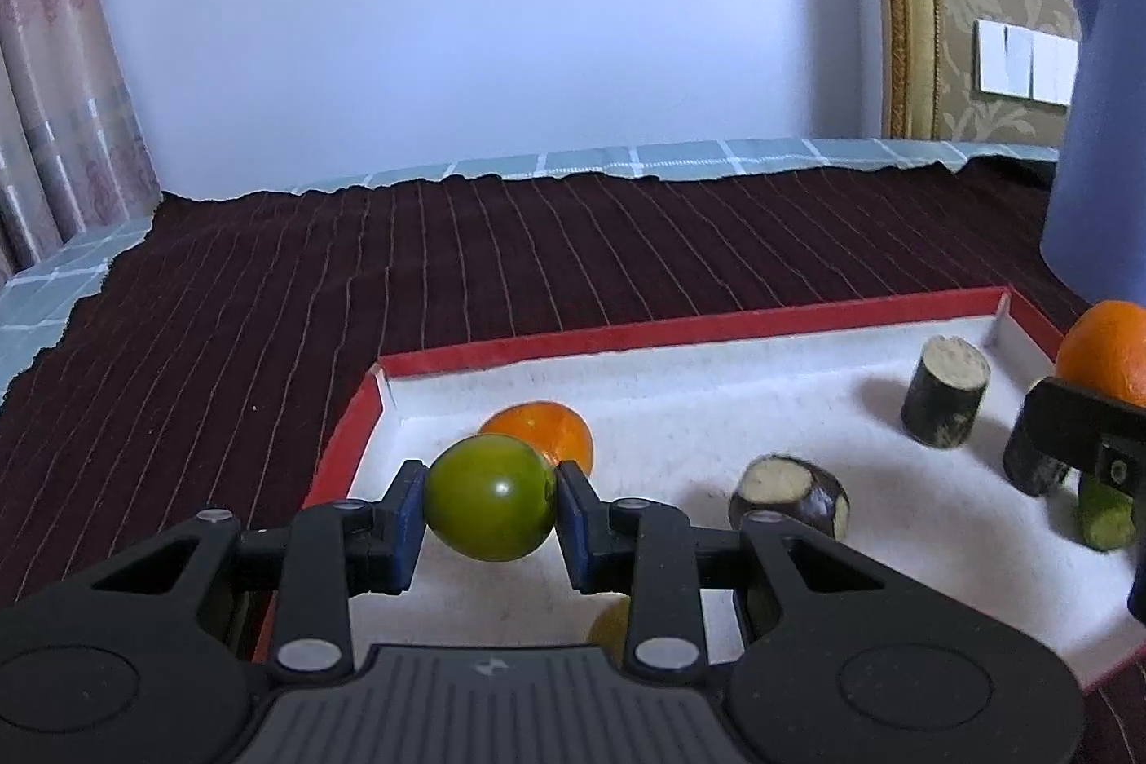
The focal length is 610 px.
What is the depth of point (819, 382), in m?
0.24
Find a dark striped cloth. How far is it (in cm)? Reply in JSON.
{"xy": [333, 293], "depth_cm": 39.8}
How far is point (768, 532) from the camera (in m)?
0.09
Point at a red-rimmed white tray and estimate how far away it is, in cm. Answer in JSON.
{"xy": [578, 350], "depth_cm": 25.4}
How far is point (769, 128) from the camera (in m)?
0.74
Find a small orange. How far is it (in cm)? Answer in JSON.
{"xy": [545, 427], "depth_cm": 21.1}
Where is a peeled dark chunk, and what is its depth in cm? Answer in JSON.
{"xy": [790, 492], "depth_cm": 16.0}
